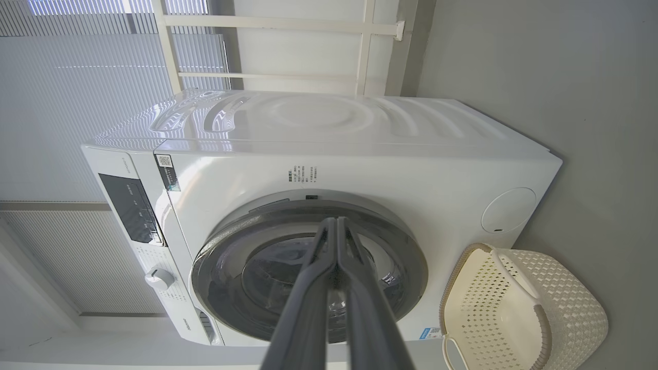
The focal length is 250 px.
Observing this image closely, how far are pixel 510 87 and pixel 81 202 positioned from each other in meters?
1.885

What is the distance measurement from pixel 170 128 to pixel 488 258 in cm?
63.1

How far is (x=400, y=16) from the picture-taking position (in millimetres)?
972

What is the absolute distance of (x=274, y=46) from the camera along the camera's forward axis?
1.007 metres

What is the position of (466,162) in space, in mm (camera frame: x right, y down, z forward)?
(211, -36, 384)

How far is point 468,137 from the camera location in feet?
1.468

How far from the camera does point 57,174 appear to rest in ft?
3.863

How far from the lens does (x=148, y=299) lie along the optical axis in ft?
5.593

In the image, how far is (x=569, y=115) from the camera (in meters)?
0.409

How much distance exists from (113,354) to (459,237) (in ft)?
7.706

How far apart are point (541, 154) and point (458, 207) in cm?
15.7

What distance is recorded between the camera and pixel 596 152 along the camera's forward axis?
0.366m

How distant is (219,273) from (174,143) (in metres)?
0.231

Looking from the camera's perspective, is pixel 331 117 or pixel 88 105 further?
pixel 88 105

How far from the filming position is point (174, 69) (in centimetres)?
87.0

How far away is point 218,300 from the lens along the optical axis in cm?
46.3

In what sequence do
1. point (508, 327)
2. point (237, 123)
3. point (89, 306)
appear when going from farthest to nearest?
1. point (89, 306)
2. point (508, 327)
3. point (237, 123)

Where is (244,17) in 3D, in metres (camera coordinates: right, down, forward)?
(-0.317, -0.626, 0.911)

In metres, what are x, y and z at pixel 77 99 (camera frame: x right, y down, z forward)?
(-1.074, -0.370, 1.010)

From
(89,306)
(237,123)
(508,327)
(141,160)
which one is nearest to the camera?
(141,160)

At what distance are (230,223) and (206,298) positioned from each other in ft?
0.552

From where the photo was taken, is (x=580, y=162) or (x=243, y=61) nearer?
(x=580, y=162)

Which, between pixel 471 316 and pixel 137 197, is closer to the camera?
pixel 137 197
